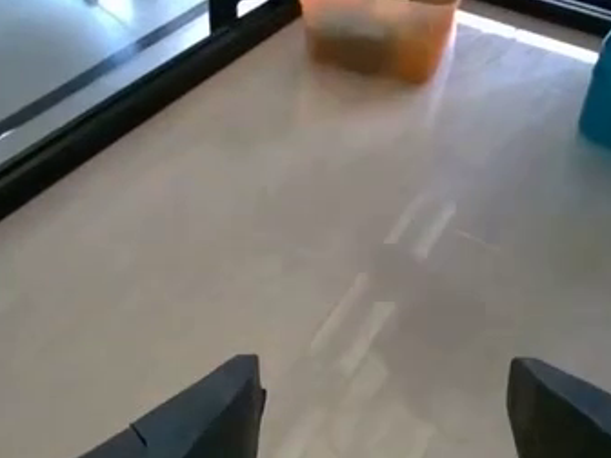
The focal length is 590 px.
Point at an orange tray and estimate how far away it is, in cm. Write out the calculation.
Position in the image: (384, 17)
Opposite edges: (302, 19), (453, 19)
Span in pixels = 453 - 302 = 151 px
Real span: about 11.9 cm
Distance from the camera = focal length * real span / span in pixels = 590 * 11.9 / 151 = 46.5 cm
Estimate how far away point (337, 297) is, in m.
0.333
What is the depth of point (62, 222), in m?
0.362
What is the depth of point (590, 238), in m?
0.373
